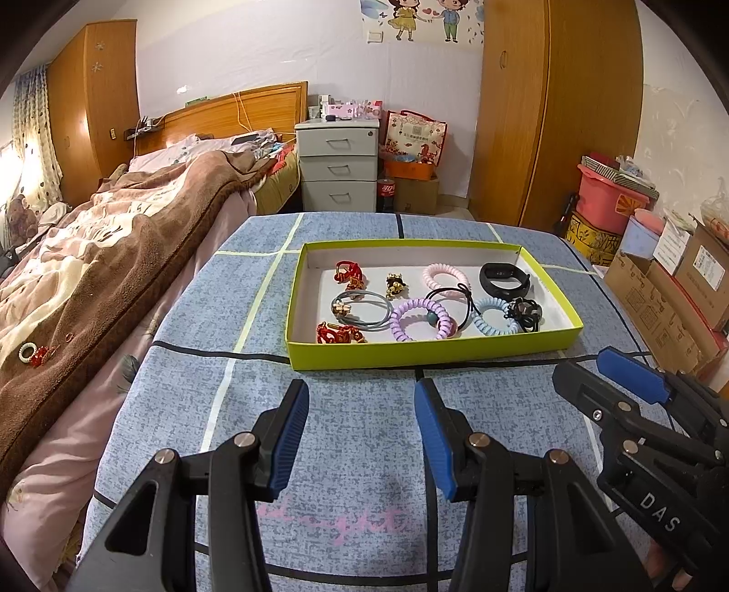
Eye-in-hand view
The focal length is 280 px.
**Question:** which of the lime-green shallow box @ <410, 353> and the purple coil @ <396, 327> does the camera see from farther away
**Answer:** purple coil

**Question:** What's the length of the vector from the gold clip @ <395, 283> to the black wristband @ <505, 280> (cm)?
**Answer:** 14.6

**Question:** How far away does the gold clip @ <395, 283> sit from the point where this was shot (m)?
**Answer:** 0.279

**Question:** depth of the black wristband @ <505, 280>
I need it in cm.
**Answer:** 31.0

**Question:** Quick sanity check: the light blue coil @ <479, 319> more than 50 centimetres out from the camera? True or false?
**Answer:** False.

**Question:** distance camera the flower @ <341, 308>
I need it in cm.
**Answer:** 24.8

